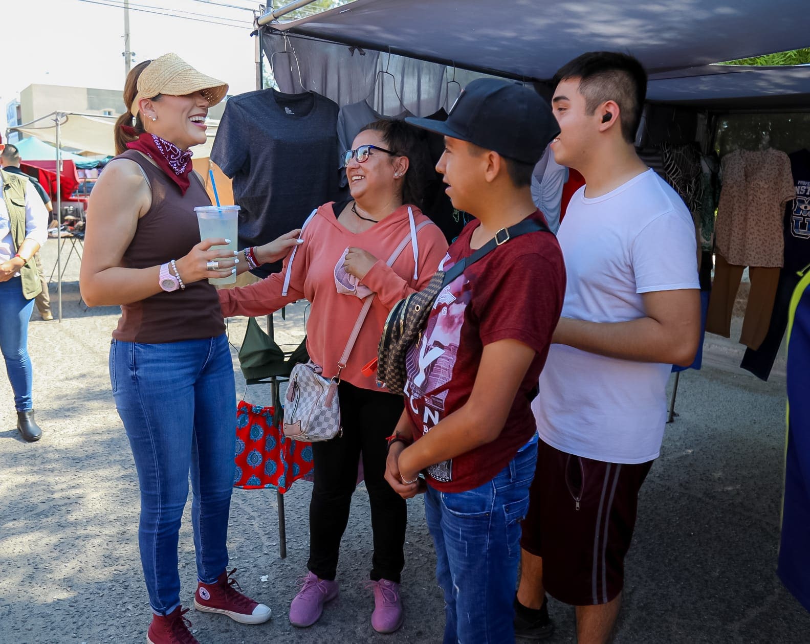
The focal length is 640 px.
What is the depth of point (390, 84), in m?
3.47
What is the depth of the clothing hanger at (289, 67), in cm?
306.2
